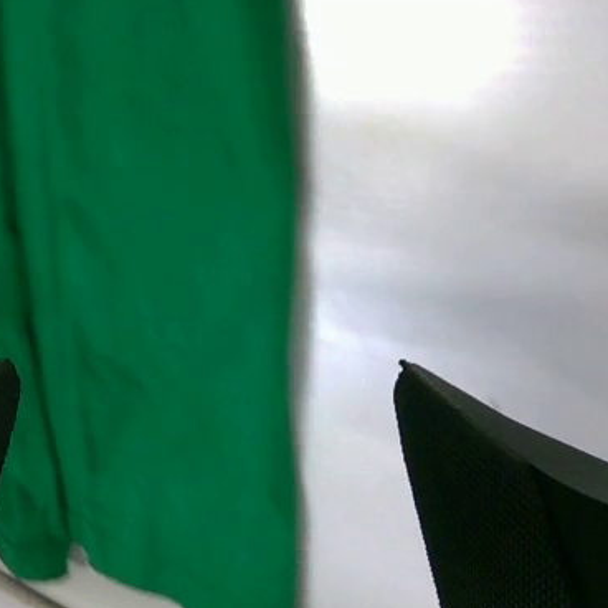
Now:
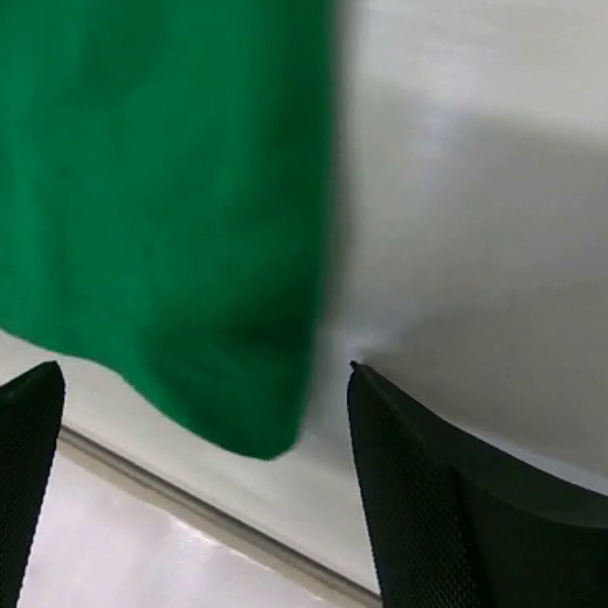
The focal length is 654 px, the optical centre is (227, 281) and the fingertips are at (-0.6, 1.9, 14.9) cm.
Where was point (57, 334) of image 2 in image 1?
[144, 577]
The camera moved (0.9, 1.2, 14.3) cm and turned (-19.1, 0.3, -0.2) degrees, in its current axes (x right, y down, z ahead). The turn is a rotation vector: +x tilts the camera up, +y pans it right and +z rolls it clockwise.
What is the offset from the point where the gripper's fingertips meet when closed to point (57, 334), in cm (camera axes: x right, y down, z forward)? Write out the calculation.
In image 1: (144, 577)
Lens distortion: small
Corrected for the turn = (144, 577) rotated by (19.1, -0.3, 0.2) degrees = (147, 341)
Disparity in x = 147 - 57 = 90 px
Pixels from centre = 147 - 227 = -80 px
Depth = (focal length · move right - pixels from centre · move ahead) / disparity = (654 · 0.9 - (-80) · 14.3) / 90 = (588.6 - (-1144)) / 90 = 1732.6 / 90 = 19.3 cm
Right of the camera = (x - centre x) · depth / focal length = (57 - 227) · 19.3 / 654 = -5.0 cm
Down from the camera = (y - centre y) · depth / focal length = (334 - 281) · 19.3 / 654 = 1.6 cm
From the fingertips = (right, down, depth) - fingertips = (-5.0, 1.6, 19.3) - (-0.6, 1.9, 14.9) = (-4.4, -0.3, 4.4) cm
Between the fingers? no
